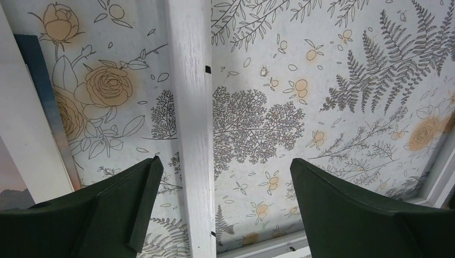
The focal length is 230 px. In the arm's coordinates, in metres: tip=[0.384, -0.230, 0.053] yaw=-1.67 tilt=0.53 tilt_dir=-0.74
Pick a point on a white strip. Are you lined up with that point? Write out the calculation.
White strip: at (186, 17)
Going straight down, the gripper lands at: (209, 134)
Error right in the image ≈ -0.013 m
Error up in the image ≈ 0.084 m
Image right, in the arm's axes = (cos(yaw), sin(yaw)) = (cos(-1.67), sin(-1.67)) = (-0.099, -0.995)
Image up, in the arm's axes = (-sin(yaw), cos(yaw)) = (0.995, -0.099)
Move = error right × image right + error up × image up = -0.013 × (-0.099, -0.995) + 0.084 × (0.995, -0.099) = (0.085, 0.005) m
Goal = tip + move = (0.384, -0.230) + (0.085, 0.005) = (0.469, -0.225) m
Distance to move = √(0.085² + 0.005²) = 0.085 m
Lined up (within 0.02 m)? 0.085 ≥ 0.02, so no
